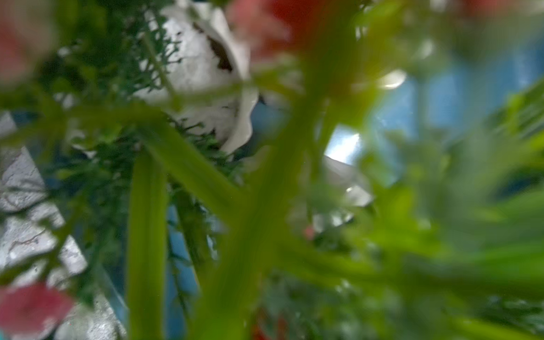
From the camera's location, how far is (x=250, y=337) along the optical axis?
0.070m

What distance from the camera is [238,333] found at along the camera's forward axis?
0.064 metres

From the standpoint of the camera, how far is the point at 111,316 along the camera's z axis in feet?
0.637

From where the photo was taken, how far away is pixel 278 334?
0.076 m

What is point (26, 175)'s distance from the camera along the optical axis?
0.159 m

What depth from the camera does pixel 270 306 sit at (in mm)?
67

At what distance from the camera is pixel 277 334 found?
0.076 meters

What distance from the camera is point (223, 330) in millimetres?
60
